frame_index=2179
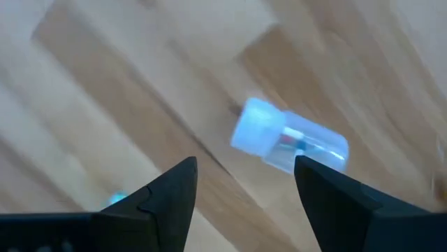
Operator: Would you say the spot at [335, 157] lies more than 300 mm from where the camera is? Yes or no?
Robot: no
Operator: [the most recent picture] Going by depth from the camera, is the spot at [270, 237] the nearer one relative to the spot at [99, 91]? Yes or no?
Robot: no
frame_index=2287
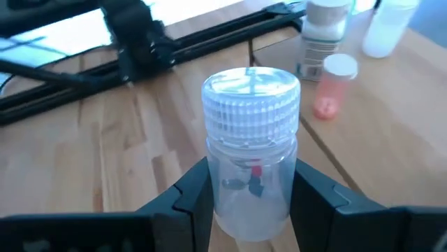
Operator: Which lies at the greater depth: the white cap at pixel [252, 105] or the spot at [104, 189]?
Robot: I'd go with the spot at [104, 189].
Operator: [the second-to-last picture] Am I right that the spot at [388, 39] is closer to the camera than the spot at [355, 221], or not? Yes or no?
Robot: no
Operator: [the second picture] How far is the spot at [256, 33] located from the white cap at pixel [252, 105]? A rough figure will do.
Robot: Just about 529 mm.
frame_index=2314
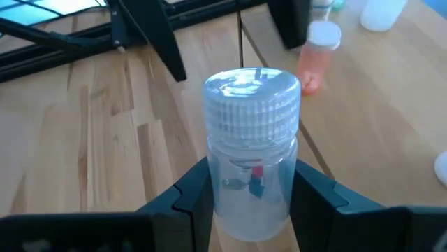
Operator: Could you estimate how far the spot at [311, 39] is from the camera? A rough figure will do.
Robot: I'd say 161 mm.
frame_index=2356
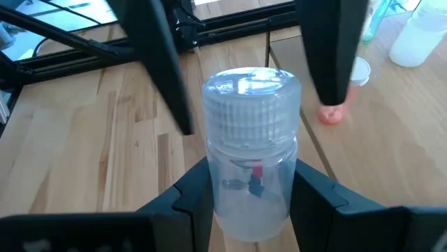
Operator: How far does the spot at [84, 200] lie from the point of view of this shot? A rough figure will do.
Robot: The camera is 348 mm from the spot at [84, 200].
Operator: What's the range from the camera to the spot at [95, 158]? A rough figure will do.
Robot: Depth: 387 mm.
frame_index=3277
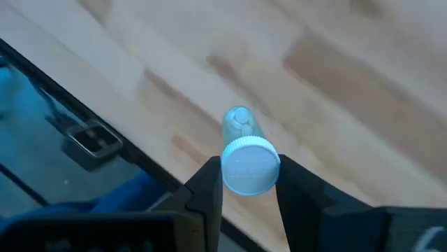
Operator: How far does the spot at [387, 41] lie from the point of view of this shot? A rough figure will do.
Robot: Around 196 mm.
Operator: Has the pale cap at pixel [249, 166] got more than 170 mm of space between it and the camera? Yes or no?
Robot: no
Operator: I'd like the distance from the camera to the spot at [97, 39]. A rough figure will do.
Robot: Around 260 mm.
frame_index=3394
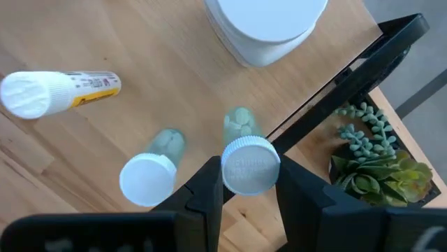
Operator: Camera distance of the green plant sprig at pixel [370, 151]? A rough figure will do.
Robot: I'd say 272 mm.
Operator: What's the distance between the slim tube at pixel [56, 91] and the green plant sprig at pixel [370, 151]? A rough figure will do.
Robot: 306 mm
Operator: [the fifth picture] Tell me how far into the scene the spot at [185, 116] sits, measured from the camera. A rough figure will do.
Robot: Its depth is about 258 mm.
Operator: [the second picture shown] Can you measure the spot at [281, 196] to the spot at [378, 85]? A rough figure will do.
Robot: They're about 219 mm apart.
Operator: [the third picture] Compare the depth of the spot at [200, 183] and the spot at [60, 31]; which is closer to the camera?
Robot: the spot at [200, 183]
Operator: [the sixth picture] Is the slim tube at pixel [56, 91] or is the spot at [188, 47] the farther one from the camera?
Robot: It's the spot at [188, 47].
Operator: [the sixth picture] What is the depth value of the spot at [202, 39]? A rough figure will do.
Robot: 152 mm, roughly.
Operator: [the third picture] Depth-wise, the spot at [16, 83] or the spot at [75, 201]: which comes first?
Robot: The spot at [75, 201] sits closer.
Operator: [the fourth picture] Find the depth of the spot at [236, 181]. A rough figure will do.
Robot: It's 84 mm away.
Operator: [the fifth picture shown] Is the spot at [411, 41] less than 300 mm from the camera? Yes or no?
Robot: yes
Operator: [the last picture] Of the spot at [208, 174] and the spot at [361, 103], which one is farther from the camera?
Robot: That would be the spot at [361, 103].
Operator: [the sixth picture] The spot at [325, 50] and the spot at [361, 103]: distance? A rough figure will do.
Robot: Close to 178 mm.
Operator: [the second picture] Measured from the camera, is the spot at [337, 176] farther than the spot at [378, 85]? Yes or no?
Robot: no
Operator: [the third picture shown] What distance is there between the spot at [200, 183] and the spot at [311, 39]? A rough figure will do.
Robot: It comes to 137 mm.
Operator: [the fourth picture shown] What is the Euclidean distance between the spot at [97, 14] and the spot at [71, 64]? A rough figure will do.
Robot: About 217 mm.
